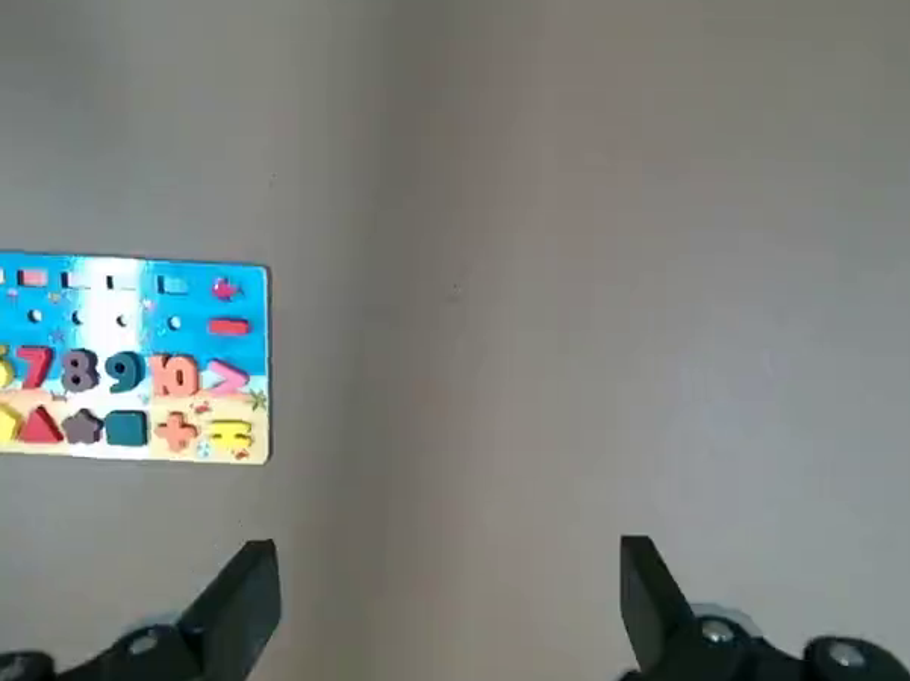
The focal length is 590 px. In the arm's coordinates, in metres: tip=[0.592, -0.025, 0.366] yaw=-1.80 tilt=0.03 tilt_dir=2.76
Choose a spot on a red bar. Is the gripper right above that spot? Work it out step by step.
Red bar: pixel (220, 326)
Where the gripper would land: (480, 337)
Gap right in the image ~ -0.227 m
Gap up in the image ~ 0.011 m
Image right, in the arm's axes = (cos(yaw), sin(yaw)) = (cos(-1.80), sin(-1.80)) = (-0.227, -0.974)
Image up, in the arm's axes = (-sin(yaw), cos(yaw)) = (0.974, -0.227)
Move = gap right * image right + gap up * image up = -0.227 * (-0.227, -0.974) + 0.011 * (0.974, -0.227) = (0.062, 0.219) m
Goal = tip + move = (0.592, -0.025) + (0.062, 0.219) = (0.654, 0.194) m
Length of the move = sqrt(0.062**2 + 0.219**2) = 0.228 m
Lined up (within 0.02 m)? 0.228 >= 0.02, so no
